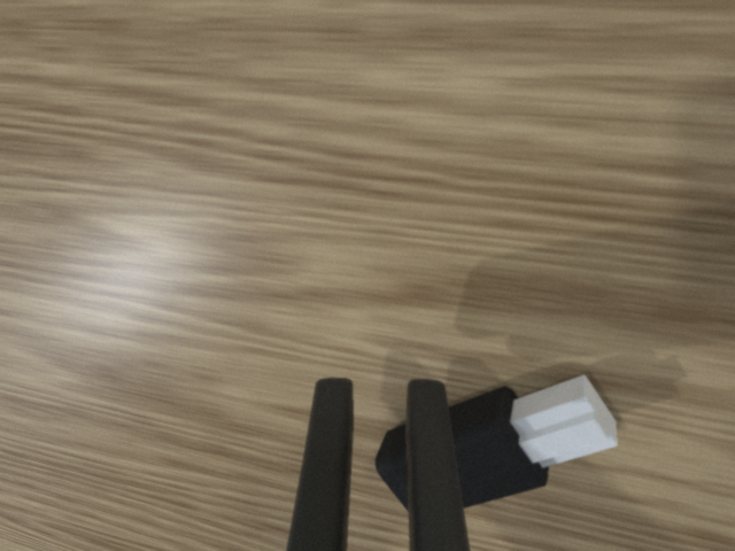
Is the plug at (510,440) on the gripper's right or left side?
Hmm, right.
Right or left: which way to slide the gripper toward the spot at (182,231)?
My answer: left.
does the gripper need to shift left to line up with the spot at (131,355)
yes
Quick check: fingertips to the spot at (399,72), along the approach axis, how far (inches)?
Around 1.0 in to go.
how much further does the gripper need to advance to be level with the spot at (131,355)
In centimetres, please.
3.4 cm.
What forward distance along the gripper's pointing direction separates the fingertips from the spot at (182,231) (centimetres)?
3.4 cm from the fingertips.
